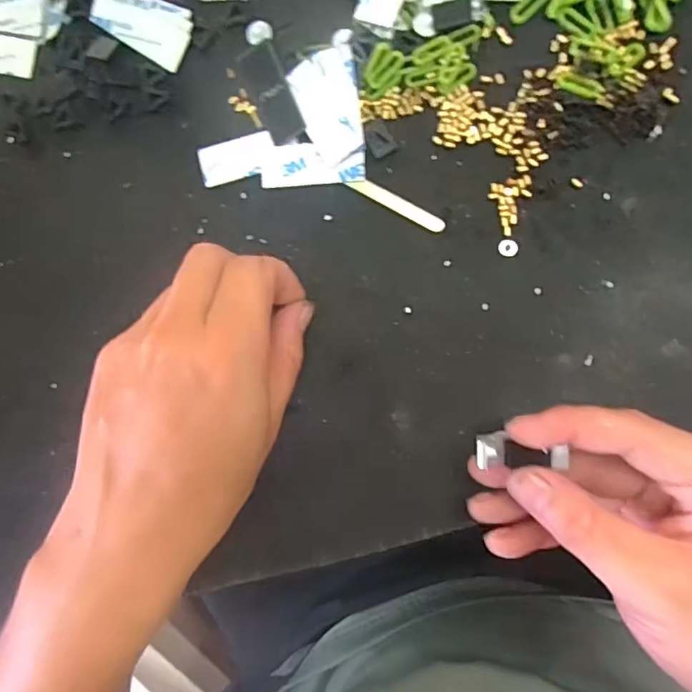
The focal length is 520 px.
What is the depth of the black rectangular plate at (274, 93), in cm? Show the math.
Endpoints: (250, 47), (291, 142)
True span ≈ 5.1 cm
Apparent span = √((291 - 250)² + (142 - 47)²) = 103 px
Distance = focal length · true span / apparent span = 520 · 5.1 / 103 = 25.7 cm
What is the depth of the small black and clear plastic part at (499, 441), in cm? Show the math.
Endpoints: (475, 450), (570, 451)
True span ≈ 4.1 cm
Apparent span = √((570 - 475)² + (451 - 450)²) = 95 px
Distance = focal length · true span / apparent span = 520 · 4.1 / 95 = 22.4 cm
